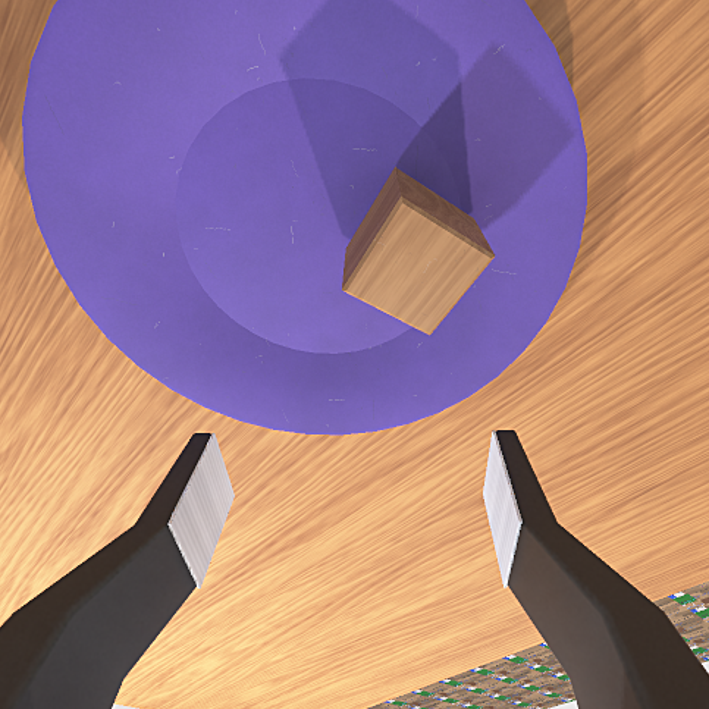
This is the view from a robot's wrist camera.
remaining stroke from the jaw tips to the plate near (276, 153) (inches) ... 4.1
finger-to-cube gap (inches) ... 3.0
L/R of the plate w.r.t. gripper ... left
